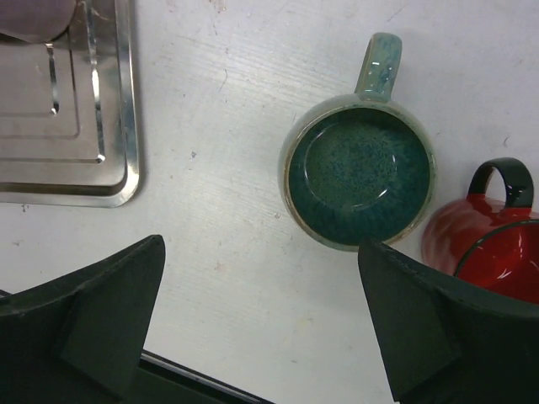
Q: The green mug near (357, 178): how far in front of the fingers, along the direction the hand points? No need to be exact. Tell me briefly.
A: Still 107 millimeters.
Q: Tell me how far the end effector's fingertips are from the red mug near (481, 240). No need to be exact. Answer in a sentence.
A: It measures 136 millimeters.
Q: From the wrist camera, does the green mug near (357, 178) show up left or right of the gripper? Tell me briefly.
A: Hmm, right.
